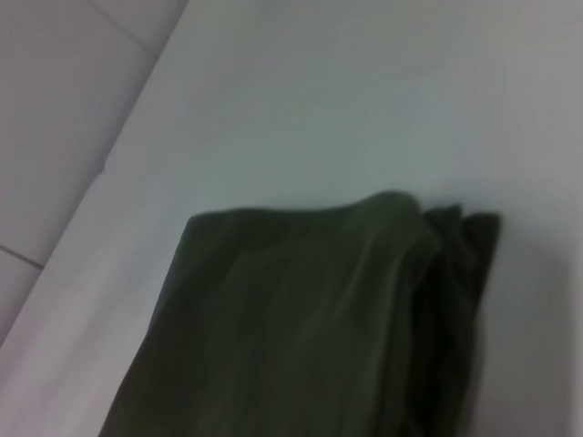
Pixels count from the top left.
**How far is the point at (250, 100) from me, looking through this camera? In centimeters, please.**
approx. 57.2 cm

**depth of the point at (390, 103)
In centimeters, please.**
approx. 40.0 cm

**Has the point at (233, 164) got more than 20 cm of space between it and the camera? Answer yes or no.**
yes

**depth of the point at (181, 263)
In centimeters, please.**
approx. 47.3 cm

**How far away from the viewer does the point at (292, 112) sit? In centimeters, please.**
approx. 49.4 cm

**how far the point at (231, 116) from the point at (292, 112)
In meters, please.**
approx. 0.112 m

